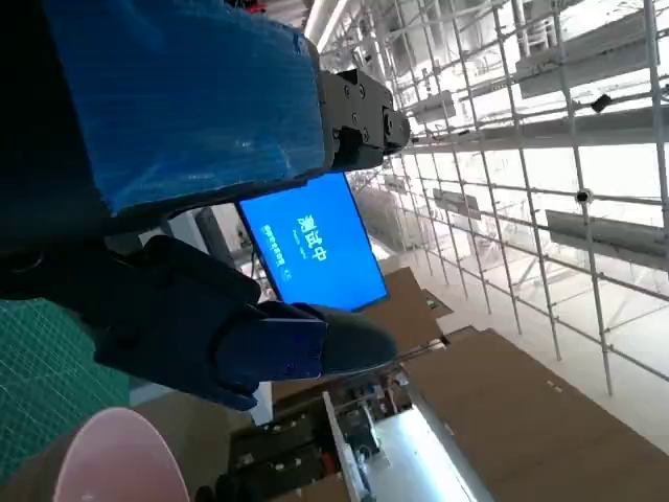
How far away does point (471, 136) sit from the point where this was shot, in meters?
=> Somewhere near 3.86 m.
How far off is point (217, 225) from whoever took this picture, in meters?
=> It's roughly 1.23 m from the lens.
how far is it point (471, 136) to point (489, 120)
Use meters.
=> Approximately 0.31 m.
Depth check: which is nearer the camera, point (277, 220) or point (569, 468)?
=> Point (277, 220) is in front.
How far away from the viewer does point (489, 120) sit, in meters?
=> Roughly 3.56 m from the viewpoint.
What distance is point (117, 423) from the camera at, in meters?
=> I'd say 0.30 m.
Tell me the distance between point (569, 468) and point (217, 225). Use meters.
=> The distance is about 2.20 m.
